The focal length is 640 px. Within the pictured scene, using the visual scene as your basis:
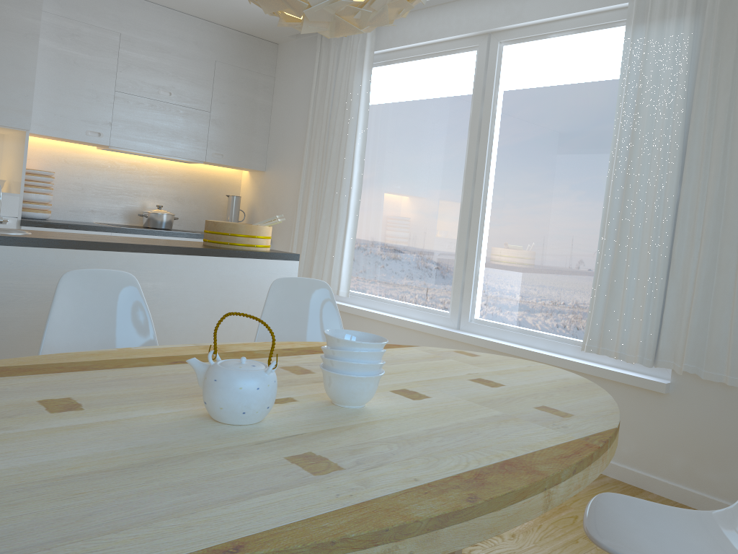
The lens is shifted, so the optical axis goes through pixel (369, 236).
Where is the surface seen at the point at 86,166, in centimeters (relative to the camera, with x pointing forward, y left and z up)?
(508, 225, 56)

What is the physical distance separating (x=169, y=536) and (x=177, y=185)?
510 centimetres

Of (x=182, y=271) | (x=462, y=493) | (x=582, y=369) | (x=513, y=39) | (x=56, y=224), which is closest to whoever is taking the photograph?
(x=462, y=493)

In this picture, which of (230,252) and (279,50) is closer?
(230,252)

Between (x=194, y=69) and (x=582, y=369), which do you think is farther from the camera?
(x=194, y=69)

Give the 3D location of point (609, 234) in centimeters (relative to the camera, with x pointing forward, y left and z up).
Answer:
(328, -123, 1)

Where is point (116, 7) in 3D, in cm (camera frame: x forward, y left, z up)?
(476, 189, 171)

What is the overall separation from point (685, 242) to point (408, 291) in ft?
6.45

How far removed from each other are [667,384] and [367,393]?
86.9 inches

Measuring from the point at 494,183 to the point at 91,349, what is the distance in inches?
105

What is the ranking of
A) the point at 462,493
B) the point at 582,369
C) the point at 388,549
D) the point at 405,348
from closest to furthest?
the point at 388,549, the point at 462,493, the point at 405,348, the point at 582,369

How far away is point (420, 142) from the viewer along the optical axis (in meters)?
4.52

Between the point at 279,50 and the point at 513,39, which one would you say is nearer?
the point at 513,39

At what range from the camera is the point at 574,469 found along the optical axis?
1222 mm

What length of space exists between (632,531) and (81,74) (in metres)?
4.53

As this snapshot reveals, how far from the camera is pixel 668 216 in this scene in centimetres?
304

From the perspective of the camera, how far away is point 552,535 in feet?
8.30

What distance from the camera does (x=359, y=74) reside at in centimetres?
484

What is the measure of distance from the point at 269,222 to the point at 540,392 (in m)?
2.11

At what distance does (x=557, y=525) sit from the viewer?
2625 millimetres

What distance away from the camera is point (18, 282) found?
2.64 meters

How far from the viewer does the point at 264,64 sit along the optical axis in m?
5.67

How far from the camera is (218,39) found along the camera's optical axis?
17.5 ft
